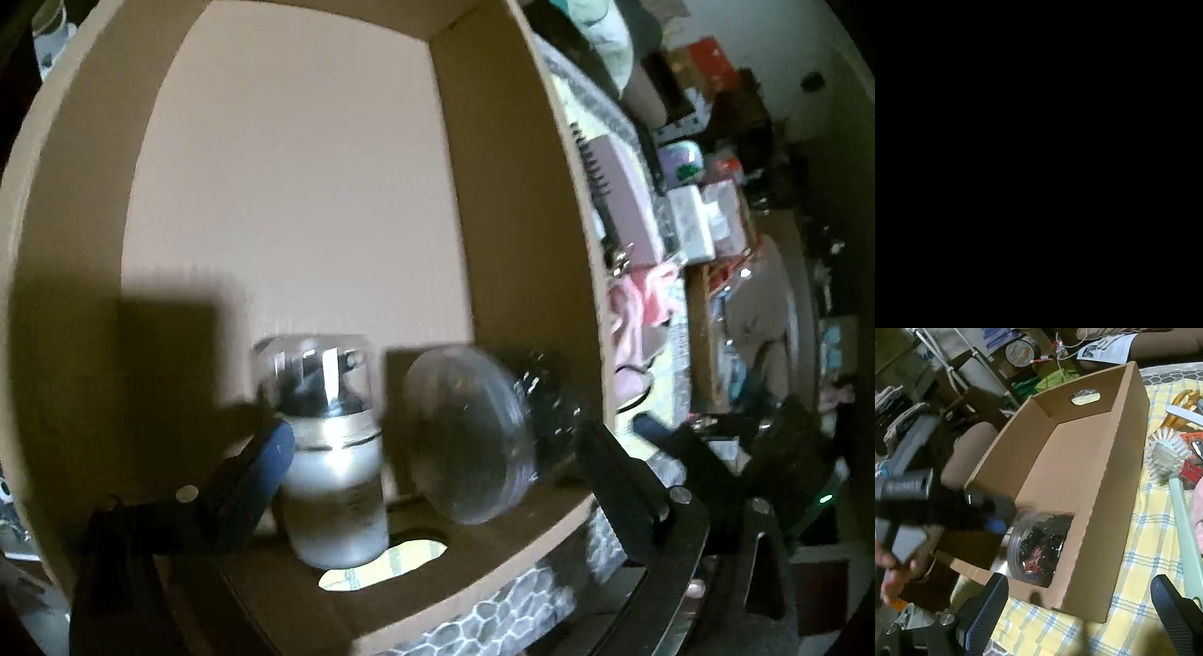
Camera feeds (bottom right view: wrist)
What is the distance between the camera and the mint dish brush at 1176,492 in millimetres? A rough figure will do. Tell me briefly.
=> Roughly 191mm from the viewpoint.
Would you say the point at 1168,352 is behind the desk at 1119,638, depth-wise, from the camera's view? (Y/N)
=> Y
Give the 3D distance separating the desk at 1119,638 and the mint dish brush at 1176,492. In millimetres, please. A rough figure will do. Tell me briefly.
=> About 155mm.
